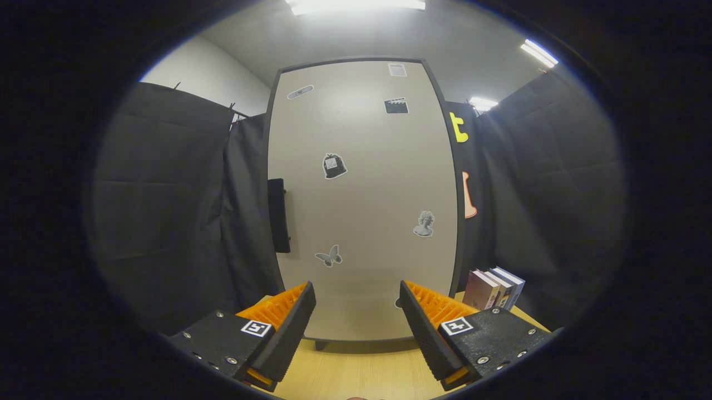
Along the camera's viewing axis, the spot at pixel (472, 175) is 88.8 centimetres out.
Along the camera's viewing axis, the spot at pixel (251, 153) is 89.8 centimetres out.
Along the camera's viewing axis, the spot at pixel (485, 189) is 85.2 centimetres out.
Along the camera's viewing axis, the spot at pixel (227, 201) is 87.2 centimetres out.
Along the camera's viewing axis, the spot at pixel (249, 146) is 89.6 centimetres out.
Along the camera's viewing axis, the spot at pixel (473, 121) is 90.9 centimetres out.
